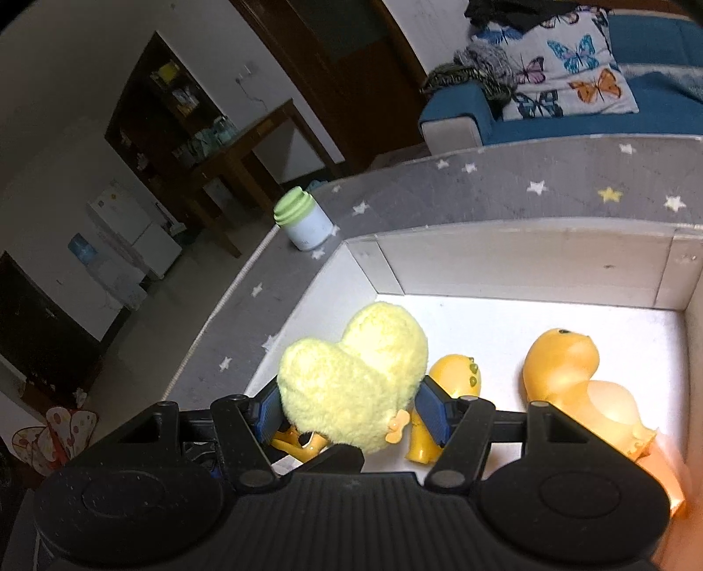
camera-to-surface at [92, 237] distance (feet):
10.4
farther object (the fluffy yellow plush toy at [356, 382] | the surface at [314, 116]):
surface at [314, 116]
farther target (the surface at [142, 384], the white box at [527, 263]):
surface at [142, 384]
the surface at [584, 84] range from camera (feet):
2.6
front-most of the surface at [571, 153], the surface at [122, 210]:
surface at [571, 153]
viewer distance to the surface at [118, 319] (feet):
11.7
